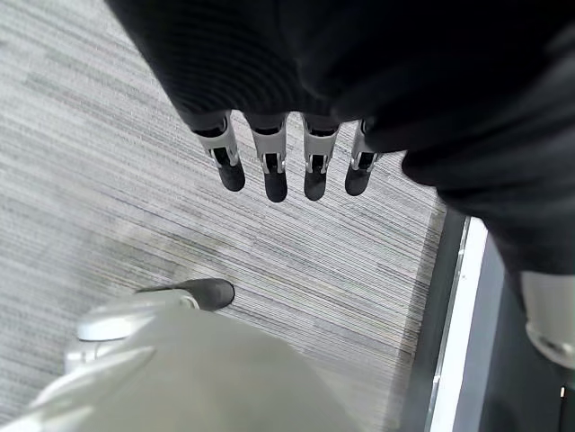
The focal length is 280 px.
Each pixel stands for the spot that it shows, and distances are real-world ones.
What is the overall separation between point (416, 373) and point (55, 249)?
27.82 inches

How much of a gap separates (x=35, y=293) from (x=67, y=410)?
16.11 inches

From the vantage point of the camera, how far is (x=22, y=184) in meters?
0.458

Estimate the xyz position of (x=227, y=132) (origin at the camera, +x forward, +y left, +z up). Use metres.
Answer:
(0.125, 0.029, 0.044)

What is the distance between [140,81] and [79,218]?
0.278 m

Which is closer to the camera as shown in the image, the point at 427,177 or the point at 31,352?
the point at 427,177

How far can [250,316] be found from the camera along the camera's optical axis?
0.527m

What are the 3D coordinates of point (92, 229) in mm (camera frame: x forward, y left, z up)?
(477, 339, 5)

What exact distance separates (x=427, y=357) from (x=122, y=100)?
77.0cm

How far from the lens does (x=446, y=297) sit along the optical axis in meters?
0.587

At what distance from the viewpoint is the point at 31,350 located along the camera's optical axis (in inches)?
16.91

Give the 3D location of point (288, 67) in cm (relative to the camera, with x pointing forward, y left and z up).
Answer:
(6.9, 0.1, 4.0)

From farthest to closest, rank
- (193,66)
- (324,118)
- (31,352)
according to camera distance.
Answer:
(31,352), (324,118), (193,66)

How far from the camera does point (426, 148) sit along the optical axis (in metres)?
0.067

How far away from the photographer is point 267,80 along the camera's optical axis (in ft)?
0.241

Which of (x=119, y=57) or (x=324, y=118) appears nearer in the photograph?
(x=324, y=118)

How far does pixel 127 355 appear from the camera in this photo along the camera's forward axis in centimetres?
19.4

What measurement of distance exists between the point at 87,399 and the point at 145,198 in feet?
1.345

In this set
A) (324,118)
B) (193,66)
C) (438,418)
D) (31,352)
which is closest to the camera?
(193,66)

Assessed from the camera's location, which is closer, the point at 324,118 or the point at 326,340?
the point at 324,118

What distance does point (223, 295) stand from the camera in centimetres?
49.0

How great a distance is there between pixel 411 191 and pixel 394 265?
0.612ft

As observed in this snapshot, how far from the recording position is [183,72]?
0.243 ft
